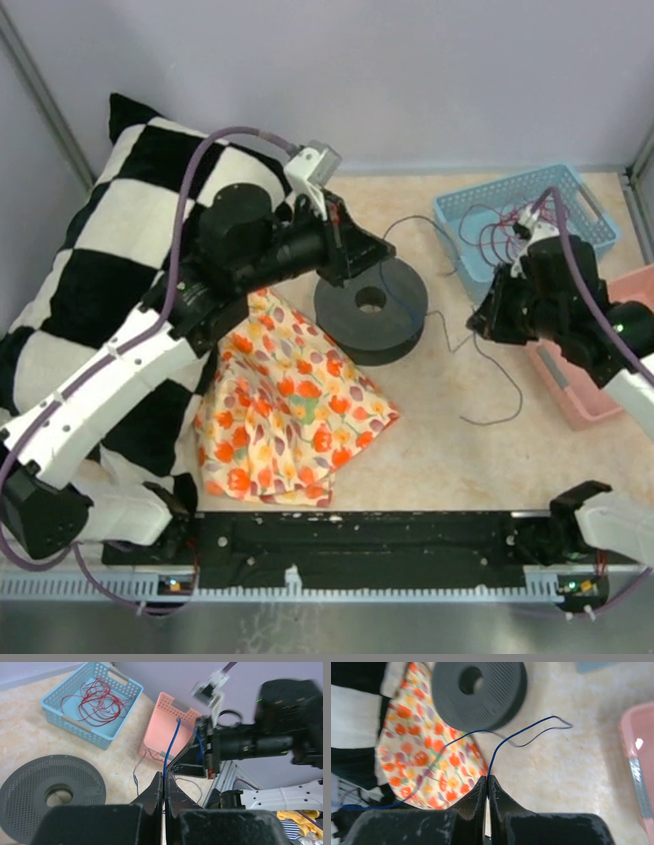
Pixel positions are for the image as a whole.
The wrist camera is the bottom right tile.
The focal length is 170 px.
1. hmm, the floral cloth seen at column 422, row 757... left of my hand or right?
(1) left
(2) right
1
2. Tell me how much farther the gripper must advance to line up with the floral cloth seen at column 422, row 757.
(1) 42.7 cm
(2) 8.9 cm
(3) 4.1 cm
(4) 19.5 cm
4
